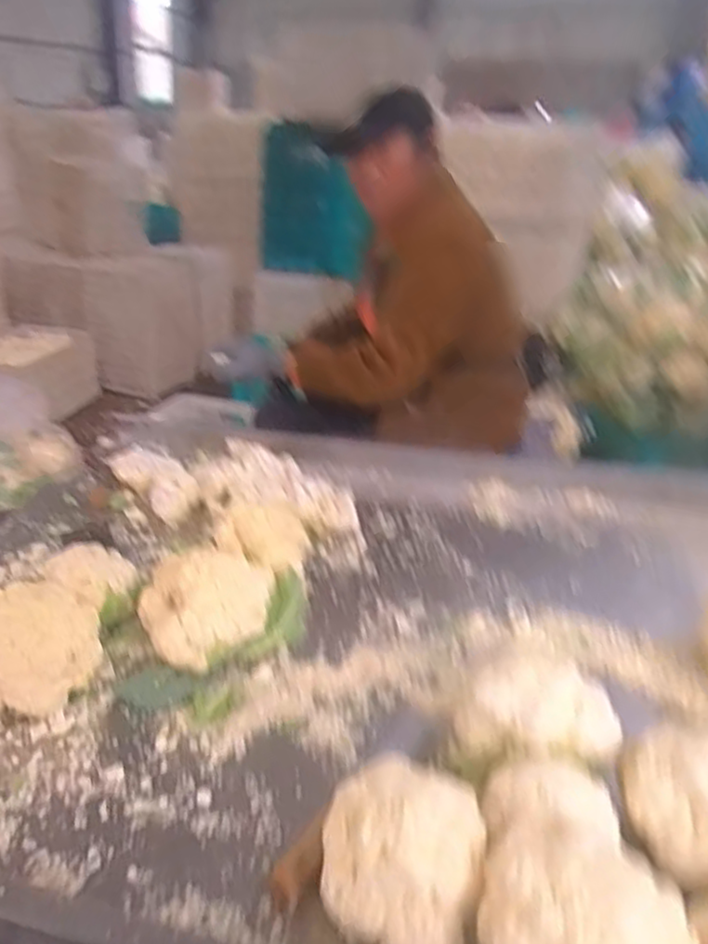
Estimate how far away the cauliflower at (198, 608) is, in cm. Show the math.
Edges: (137, 608), (268, 608)
Real span ≈ 17.5 cm
Span in pixels = 268 - 137 = 131 px
Focal length ≈ 730 px
Depth = focal length * real span / span in pixels = 730 * 17.5 / 131 = 97.5 cm
